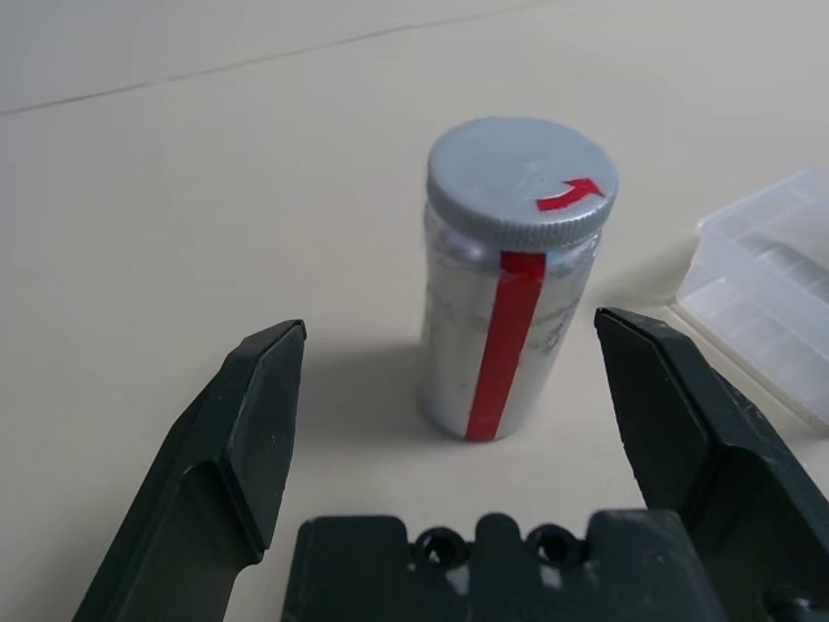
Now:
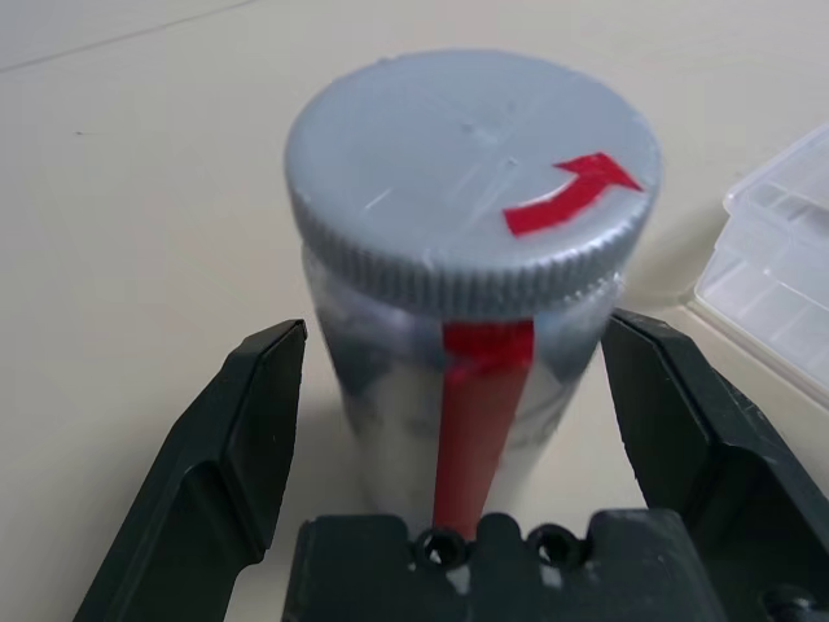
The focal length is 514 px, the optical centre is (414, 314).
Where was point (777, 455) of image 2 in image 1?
on the gripper
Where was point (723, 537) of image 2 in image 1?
on the gripper
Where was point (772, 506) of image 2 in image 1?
on the gripper
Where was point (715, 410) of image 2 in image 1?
on the gripper
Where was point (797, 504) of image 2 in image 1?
on the gripper
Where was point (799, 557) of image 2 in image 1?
on the gripper
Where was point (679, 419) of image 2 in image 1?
on the gripper
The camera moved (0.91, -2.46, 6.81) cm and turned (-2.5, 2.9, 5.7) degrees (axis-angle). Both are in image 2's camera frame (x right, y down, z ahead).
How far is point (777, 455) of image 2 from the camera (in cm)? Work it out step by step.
Match in image 1: it moves with the camera, so can't triangulate
Depth ≈ 7.5 cm
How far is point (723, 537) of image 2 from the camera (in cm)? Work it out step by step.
Match in image 1: it moves with the camera, so can't triangulate
Depth ≈ 8.1 cm
